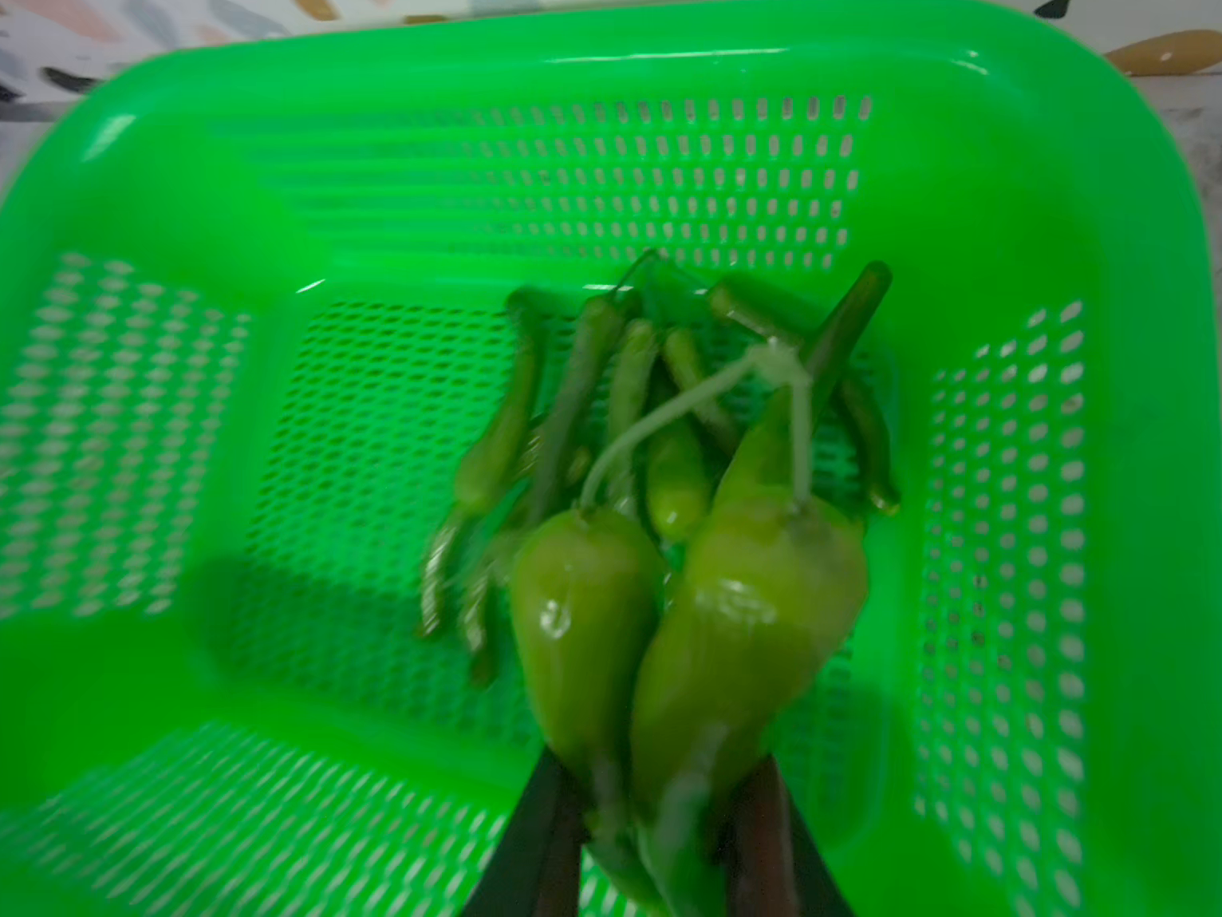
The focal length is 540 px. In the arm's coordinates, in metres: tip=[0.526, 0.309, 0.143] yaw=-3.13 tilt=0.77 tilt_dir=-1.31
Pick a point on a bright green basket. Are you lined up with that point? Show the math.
Bright green basket: pixel (147, 207)
Going straight down, the gripper lands at: (658, 741)
Offset right in the picture ~ -0.221 m
Offset up in the picture ~ 0.164 m
Picture right, in the arm's axes = (cos(yaw), sin(yaw)) = (cos(-3.13), sin(-3.13)) = (-1.000, -0.012)
Picture up, in the arm's axes = (-sin(yaw), cos(yaw)) = (0.012, -1.000)
Move = offset right * picture right + offset up * picture up = -0.221 * (-1.000, -0.012) + 0.164 * (0.012, -1.000) = (0.223, -0.161) m
Target = tip + move = (0.526, 0.309) + (0.223, -0.161) = (0.749, 0.148) m
Length of the move = sqrt(0.223**2 + (-0.161)**2) = 0.275 m
Lined up (within 0.02 m)? 0.275 >= 0.02, so no
